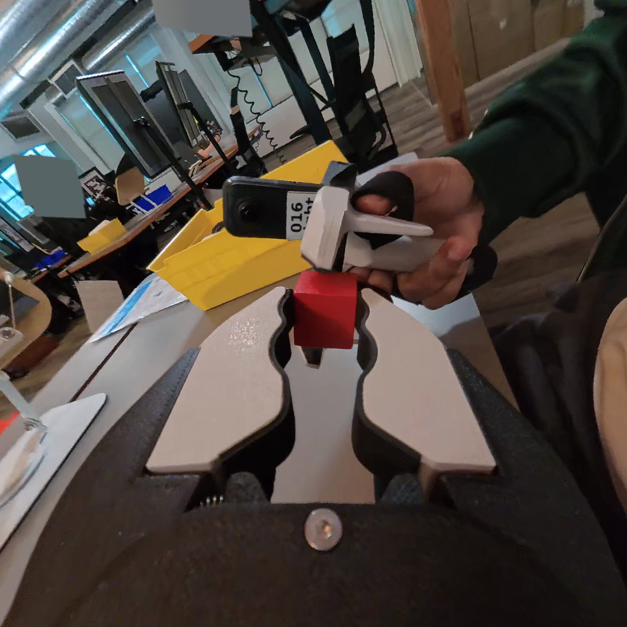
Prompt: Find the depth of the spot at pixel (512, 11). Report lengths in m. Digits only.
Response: 3.109

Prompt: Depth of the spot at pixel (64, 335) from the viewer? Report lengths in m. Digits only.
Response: 4.103

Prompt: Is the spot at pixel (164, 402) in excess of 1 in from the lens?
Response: yes

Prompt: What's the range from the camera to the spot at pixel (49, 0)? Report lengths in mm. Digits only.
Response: 3872

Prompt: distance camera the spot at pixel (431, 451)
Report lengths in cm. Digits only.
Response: 6.4

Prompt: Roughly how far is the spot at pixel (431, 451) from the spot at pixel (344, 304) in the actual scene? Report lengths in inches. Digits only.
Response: 2.7

